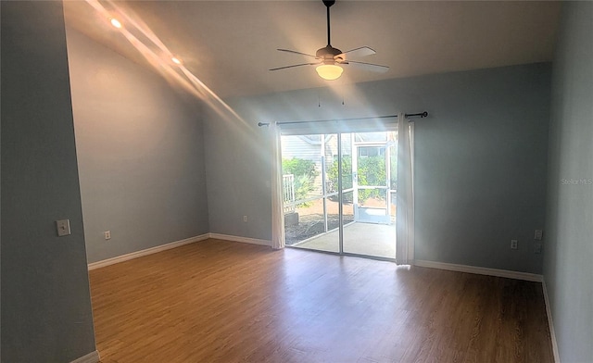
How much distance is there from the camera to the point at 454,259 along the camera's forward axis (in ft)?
14.9

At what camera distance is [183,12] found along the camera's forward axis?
370 centimetres

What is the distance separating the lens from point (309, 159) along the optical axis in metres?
5.67

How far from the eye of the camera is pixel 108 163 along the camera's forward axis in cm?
511

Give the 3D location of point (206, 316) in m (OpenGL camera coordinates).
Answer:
(-0.90, -1.34, -3.38)

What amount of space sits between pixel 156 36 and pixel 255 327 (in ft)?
12.1

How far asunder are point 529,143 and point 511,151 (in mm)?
195

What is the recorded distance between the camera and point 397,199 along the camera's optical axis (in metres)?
4.75

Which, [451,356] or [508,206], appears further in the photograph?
[508,206]

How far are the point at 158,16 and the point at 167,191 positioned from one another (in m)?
3.04

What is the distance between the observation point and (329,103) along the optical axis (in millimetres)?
5227

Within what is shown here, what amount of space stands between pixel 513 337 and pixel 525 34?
111 inches

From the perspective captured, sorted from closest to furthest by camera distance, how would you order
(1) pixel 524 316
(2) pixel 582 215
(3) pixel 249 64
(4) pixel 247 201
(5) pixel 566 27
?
(2) pixel 582 215 → (5) pixel 566 27 → (1) pixel 524 316 → (3) pixel 249 64 → (4) pixel 247 201

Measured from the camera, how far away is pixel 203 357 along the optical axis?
8.79 feet

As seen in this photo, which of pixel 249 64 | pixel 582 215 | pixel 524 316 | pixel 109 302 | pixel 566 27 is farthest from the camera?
pixel 249 64

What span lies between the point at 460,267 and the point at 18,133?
189 inches

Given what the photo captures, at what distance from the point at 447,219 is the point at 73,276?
13.7 ft

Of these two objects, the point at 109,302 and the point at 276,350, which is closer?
the point at 276,350

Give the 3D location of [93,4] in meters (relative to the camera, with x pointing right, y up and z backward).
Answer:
(-2.36, 2.06, -3.96)

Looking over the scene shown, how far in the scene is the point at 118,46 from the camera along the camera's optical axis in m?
4.95

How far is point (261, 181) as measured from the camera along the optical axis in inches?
238

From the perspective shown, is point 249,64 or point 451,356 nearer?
point 451,356

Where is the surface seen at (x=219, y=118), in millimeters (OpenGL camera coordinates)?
(-1442, 1183, -6352)
